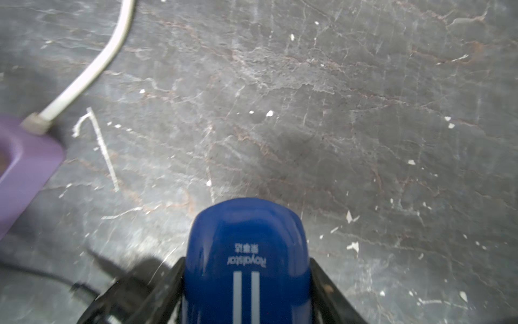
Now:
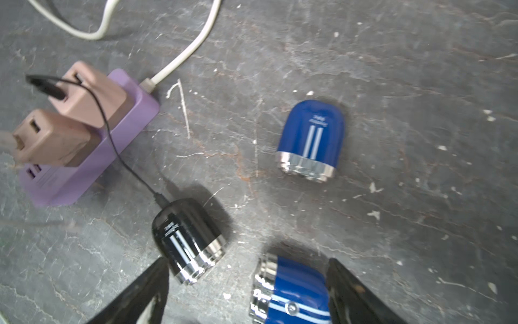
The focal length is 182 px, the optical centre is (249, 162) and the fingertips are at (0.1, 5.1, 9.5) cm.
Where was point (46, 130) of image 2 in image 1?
out of view
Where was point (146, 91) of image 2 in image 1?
[33, 134]
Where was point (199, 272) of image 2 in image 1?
out of view
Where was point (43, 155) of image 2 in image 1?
out of view
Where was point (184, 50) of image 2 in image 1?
[90, 66]
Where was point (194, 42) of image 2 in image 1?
[102, 56]
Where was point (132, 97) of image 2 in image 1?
[4, 152]
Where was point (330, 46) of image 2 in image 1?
[287, 53]
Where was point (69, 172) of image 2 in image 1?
out of view
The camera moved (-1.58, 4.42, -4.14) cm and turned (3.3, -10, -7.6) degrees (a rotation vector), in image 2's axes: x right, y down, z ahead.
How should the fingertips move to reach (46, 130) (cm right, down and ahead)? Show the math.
In image 1: out of view, so can't triangulate
Estimated depth ≈ 14.3 cm
Right of the camera = (x − centre x) × depth ÷ focal length = (46 − 249) × 14.3 ÷ 182 = -16.0 cm
Down from the camera = (y − centre y) × depth ÷ focal length = (130 − 162) × 14.3 ÷ 182 = -2.5 cm
From the fingertips = (right, down, depth) − fingertips = (-16.0, -2.5, 14.3) − (0.1, 5.1, 9.5) = (-16.1, -7.6, 4.8) cm
Between the fingers? no
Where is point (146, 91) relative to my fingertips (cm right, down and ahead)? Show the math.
In image 1: (33, 134)
Lens distortion: small
With the camera's turn undone = (33, 134) rotated by (-3.3, 10, 7.6) degrees = (102, 127)
Shift in x = 102 − 146 = -44 px
Pixels from centre = 102 − 249 = -147 px
Depth = (focal length × move right − pixels from centre × move ahead) ÷ shift = (182 × (-1.58) − (-147) × (-4.14)) ÷ (-44) = (-287.56 − 608.58) ÷ (-44) = -896.14 ÷ (-44) = 20.4 cm
Right of the camera ≈ -11.6 cm
Down from the camera ≈ -7.4 cm
From the fingertips = (right, down, depth) − fingertips = (-11.6, -7.4, 20.4) − (0.1, 5.1, 9.5) = (-11.7, -12.5, 10.9) cm
Between the fingers? no
